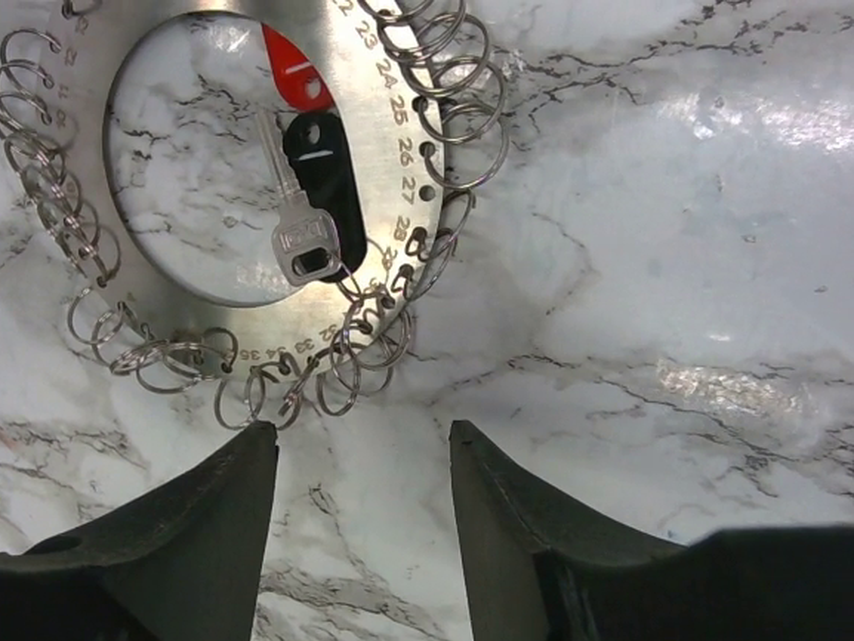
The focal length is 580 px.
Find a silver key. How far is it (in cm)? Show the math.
Position in the image: (307, 243)
Opposite edges: (263, 113), (318, 279)
Apparent span = sqrt((318 - 263)**2 + (279 - 113)**2) = 175 px
Physical span ~ 5.1 cm
Distance from the camera = focal length * physical span / apparent span = 580 * 5.1 / 175 = 16.9 cm
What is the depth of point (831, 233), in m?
0.14
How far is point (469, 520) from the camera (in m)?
0.11
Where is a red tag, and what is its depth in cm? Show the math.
Position in the image: (299, 85)
Opposite edges: (264, 33), (316, 108)
Apparent span = sqrt((316 - 264)**2 + (108 - 33)**2) = 91 px
Physical span ~ 2.5 cm
Distance from the camera = focal length * physical span / apparent span = 580 * 2.5 / 91 = 15.9 cm
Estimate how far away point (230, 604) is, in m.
0.10
